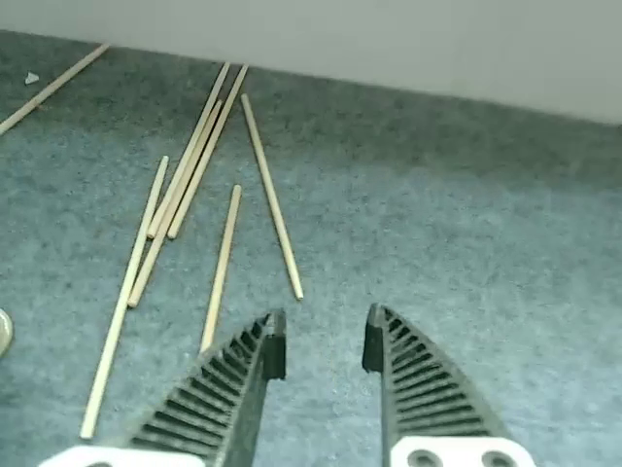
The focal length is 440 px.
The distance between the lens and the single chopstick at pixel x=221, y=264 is 12.3 in.
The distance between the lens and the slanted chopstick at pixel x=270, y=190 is 13.7 in.
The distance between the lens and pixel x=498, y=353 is 12.3 in.
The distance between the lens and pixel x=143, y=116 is 14.4 in.
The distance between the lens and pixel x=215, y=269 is 12.2 in.
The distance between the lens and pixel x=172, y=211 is 12.7 in.
